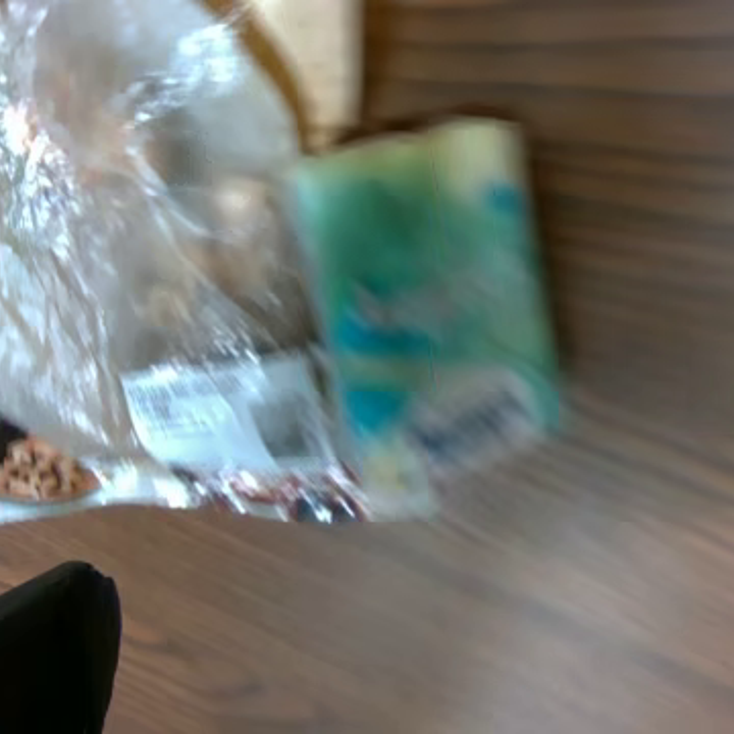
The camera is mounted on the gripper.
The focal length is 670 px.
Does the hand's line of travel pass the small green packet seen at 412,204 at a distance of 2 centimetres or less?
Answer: Nope.
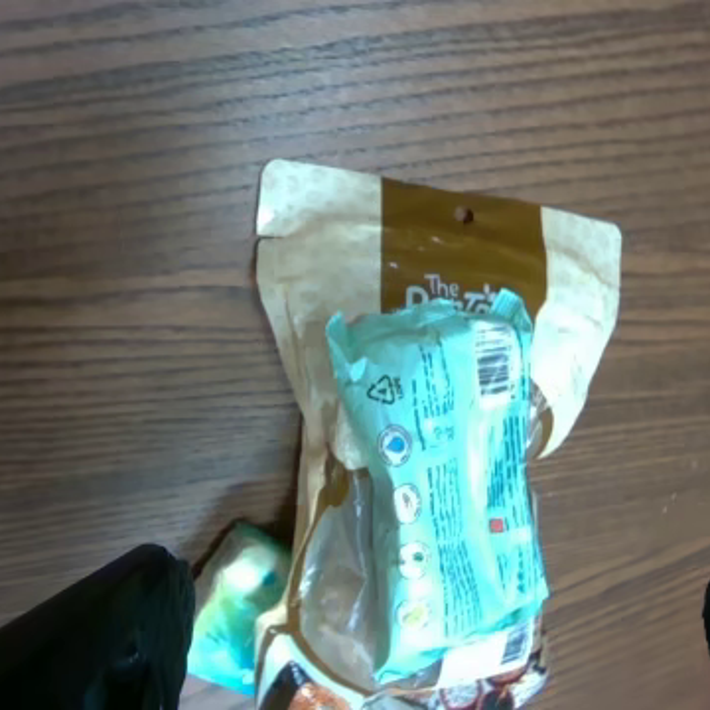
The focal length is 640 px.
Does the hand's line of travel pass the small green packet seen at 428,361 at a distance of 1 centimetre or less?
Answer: Nope.
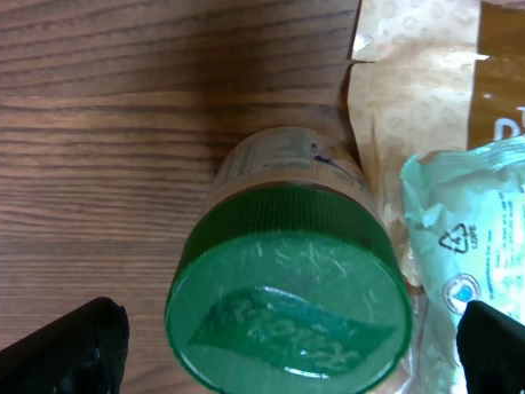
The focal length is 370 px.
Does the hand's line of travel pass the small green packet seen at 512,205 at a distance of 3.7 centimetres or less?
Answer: Nope.
